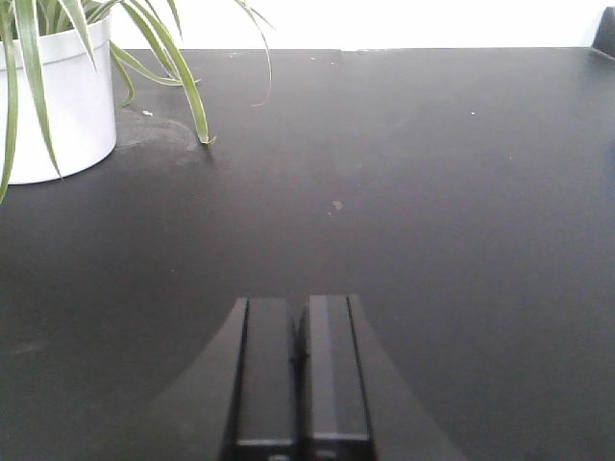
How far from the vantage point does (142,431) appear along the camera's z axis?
7.0cm

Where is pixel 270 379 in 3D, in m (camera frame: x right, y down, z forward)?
(-0.006, 0.032, 0.090)

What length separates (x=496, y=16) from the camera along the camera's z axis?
806mm

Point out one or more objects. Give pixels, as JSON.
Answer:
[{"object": "white pot", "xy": [53, 101]}]

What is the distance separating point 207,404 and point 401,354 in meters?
0.224

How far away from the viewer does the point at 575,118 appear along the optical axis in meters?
0.574

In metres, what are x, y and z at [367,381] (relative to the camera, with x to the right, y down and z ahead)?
(0.012, 0.031, 0.086)

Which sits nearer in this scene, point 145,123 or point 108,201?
point 108,201

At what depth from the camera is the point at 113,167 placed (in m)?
0.460

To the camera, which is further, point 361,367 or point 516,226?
point 516,226

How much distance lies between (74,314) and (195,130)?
282 millimetres

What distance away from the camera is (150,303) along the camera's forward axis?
31.4cm

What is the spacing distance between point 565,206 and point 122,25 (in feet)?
2.303

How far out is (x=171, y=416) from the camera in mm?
75

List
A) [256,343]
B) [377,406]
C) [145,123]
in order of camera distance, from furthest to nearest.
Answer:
[145,123] > [256,343] > [377,406]

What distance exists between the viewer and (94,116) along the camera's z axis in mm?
440

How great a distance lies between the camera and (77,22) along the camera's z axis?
31.9 cm

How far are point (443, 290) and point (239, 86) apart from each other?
438mm
